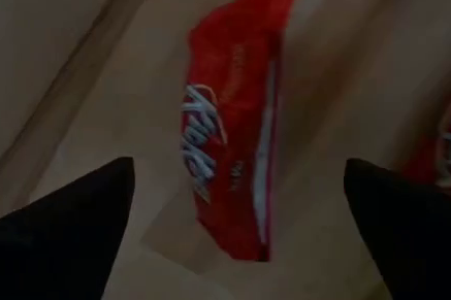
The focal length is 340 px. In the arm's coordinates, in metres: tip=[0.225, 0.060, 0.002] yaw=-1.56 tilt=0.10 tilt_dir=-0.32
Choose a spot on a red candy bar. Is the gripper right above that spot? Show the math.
Red candy bar: pixel (237, 114)
Spot straight below the gripper: (244, 176)
Error right in the image ≈ -0.004 m
Error up in the image ≈ 0.024 m
Image right, in the arm's axes = (cos(yaw), sin(yaw)) = (cos(-1.56), sin(-1.56)) = (0.011, -1.000)
Image up, in the arm's axes = (-sin(yaw), cos(yaw)) = (1.000, 0.011)
Move = error right × image right + error up × image up = -0.004 × (0.011, -1.000) + 0.024 × (1.000, 0.011) = (0.024, 0.004) m
New position = tip + move = (0.225, 0.060) + (0.024, 0.004) = (0.249, 0.064) m
Distance to move = √(0.024² + 0.004²) = 0.024 m
Lined up (within 0.02 m)? 0.024 ≥ 0.02, so no
